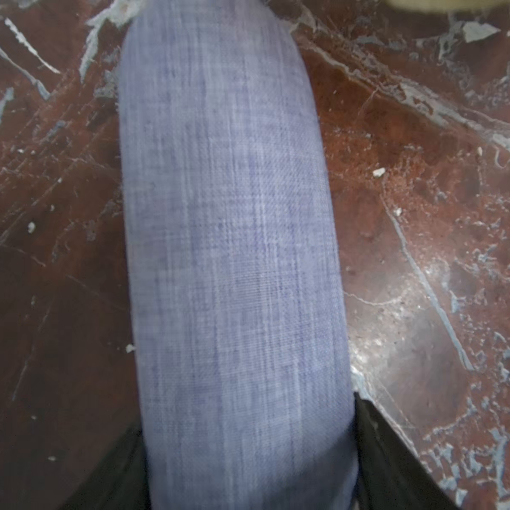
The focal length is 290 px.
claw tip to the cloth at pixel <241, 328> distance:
4.1 cm
